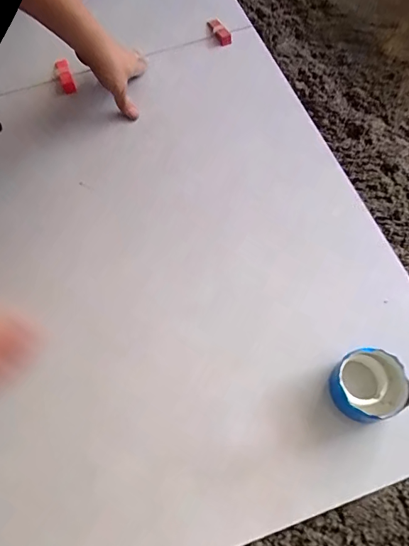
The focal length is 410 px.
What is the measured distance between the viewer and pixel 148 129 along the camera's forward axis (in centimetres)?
68.8

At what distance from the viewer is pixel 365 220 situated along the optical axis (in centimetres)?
57.0

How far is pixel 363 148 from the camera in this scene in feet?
2.065

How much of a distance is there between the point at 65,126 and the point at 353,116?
482 millimetres

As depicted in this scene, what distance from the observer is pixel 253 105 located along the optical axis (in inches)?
27.28

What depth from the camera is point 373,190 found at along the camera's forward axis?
1.961 feet

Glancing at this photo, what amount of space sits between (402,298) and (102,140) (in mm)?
518

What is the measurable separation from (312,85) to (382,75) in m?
0.204

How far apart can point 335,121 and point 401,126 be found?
0.569 feet

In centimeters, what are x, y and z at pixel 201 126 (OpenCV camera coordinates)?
(-0.5, -24.8, 69.2)

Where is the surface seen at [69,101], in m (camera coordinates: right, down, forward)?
(-0.229, -0.291, 0.693)

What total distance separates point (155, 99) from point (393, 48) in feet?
1.537

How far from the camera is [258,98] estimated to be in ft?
2.268

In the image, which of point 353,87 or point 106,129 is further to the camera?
point 353,87

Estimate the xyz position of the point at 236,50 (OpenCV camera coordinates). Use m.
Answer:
(0.056, -0.393, 0.720)

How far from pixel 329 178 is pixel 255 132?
0.157m

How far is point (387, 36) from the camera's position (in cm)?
83.8

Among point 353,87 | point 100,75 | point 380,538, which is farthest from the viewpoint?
point 353,87

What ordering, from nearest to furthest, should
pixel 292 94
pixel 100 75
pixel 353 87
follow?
1. pixel 100 75
2. pixel 292 94
3. pixel 353 87

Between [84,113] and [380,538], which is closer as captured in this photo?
[380,538]

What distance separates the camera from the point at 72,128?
2.231 feet

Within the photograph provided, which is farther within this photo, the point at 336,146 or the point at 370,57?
the point at 370,57

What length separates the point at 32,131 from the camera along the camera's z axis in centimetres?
67.0
